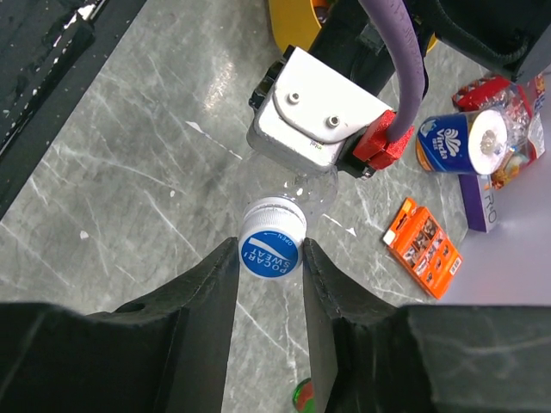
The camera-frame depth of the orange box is 605 mm.
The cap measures 26 mm across.
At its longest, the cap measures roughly 37 mm.
